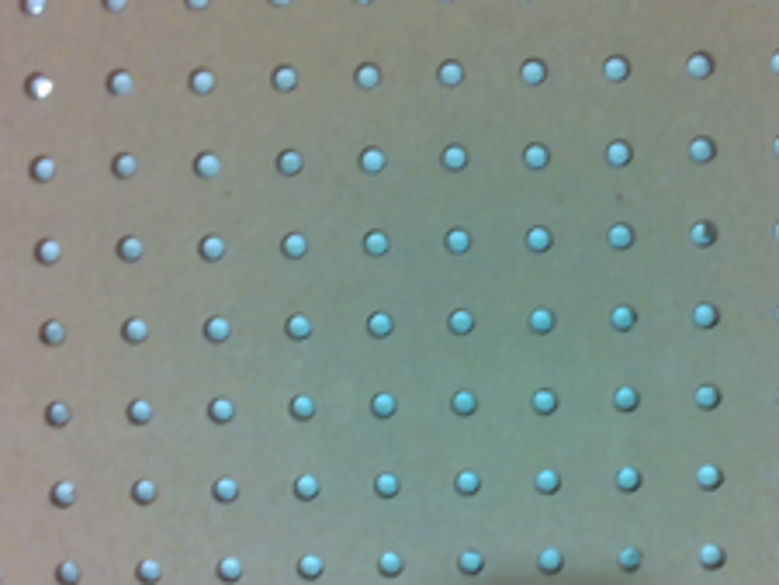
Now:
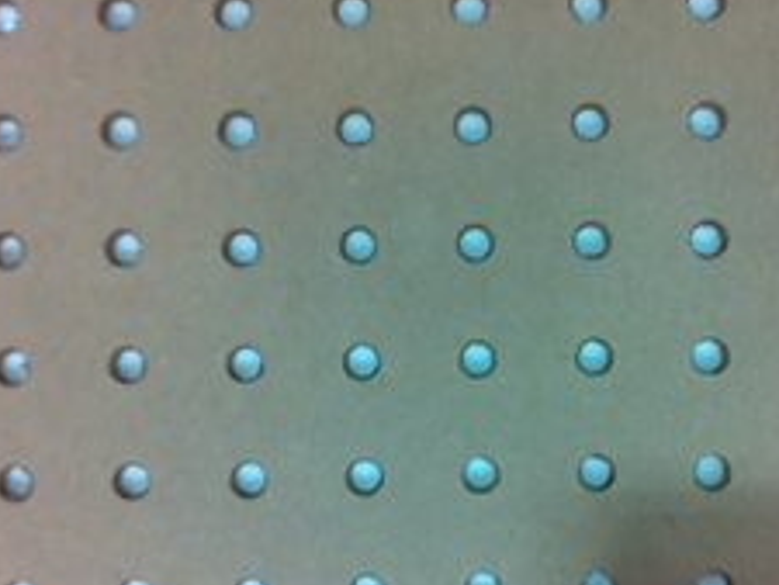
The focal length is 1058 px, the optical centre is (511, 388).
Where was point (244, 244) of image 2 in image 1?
[226, 406]
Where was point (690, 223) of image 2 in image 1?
[533, 391]
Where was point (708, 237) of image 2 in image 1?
[545, 398]
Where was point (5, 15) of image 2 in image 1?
[57, 251]
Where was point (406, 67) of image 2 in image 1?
[336, 286]
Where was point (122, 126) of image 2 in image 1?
[141, 326]
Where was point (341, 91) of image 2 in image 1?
[291, 303]
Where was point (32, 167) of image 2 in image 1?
[79, 357]
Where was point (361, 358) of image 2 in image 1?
[308, 484]
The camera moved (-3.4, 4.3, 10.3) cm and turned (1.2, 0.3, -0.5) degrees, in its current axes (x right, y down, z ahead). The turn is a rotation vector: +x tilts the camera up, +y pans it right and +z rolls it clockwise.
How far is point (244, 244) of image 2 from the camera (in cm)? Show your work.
Match in image 1: (226, 406)
Lens distortion: small
With the camera's turn undone = (226, 406) rotated by (-1.2, -0.3, 0.5) degrees = (220, 426)
Shift in y = 426 − 244 = 182 px
Pixels from centre = 426 − 388 = 38 px
Depth = (focal length × move down − pixels from centre × move ahead) / shift = (1058 × 4.3 − 38 × 10.3) / 182 = (4549.4 − 391.4) / 182 = 4158 / 182 = 22.8 cm
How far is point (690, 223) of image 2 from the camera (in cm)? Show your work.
Match in image 1: (533, 391)
Lens distortion: small
With the camera's turn undone = (533, 391) rotated by (-1.2, -0.3, 0.5) degrees = (527, 413)
Shift in y = 413 − 223 = 190 px
Pixels from centre = 413 − 388 = 25 px
Depth = (focal length × move down − pixels from centre × move ahead) / shift = (1058 × 4.3 − 25 × 10.3) / 190 = (4549.4 − 257.5) / 190 = 4291.9 / 190 = 22.6 cm
